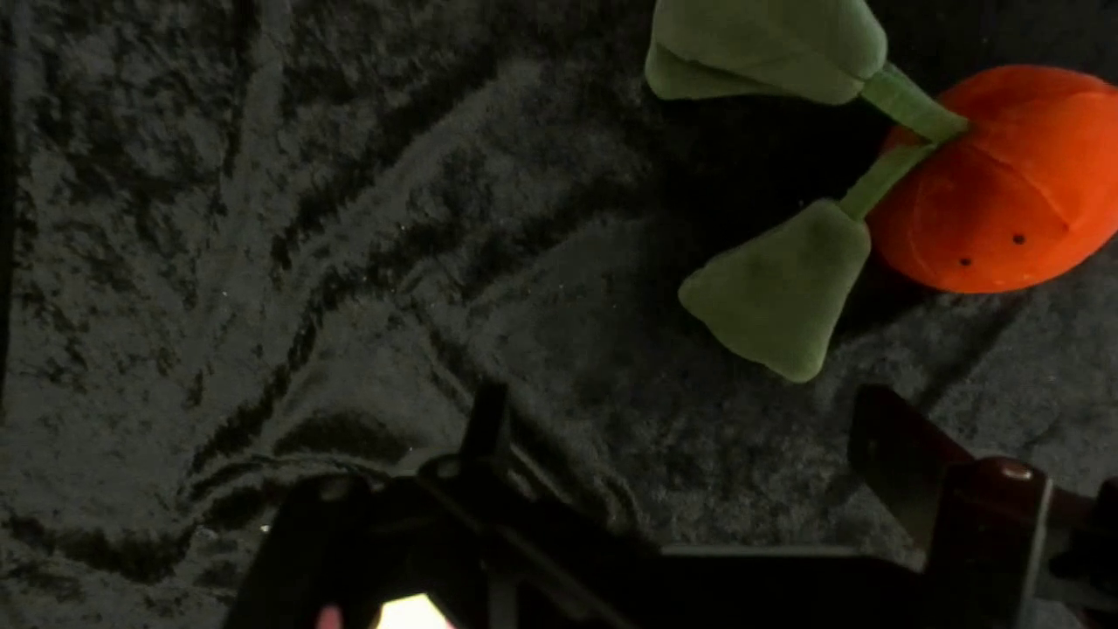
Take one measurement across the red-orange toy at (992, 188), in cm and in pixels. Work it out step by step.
Actual span ≈ 7.6 cm
Opposite edges: (992, 69), (992, 293)
Span in the image = 293 − 69 = 224 px
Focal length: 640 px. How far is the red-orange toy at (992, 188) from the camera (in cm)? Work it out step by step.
Depth = focal length × actual span ÷ span in the image = 640 × 7.6 ÷ 224 = 21.7 cm
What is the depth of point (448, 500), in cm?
10.7
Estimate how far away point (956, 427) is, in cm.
29.0
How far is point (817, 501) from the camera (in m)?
0.302
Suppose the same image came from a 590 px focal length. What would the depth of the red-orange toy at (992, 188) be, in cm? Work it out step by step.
Depth = focal length × actual span ÷ span in the image = 590 × 7.6 ÷ 224 = 20.0 cm
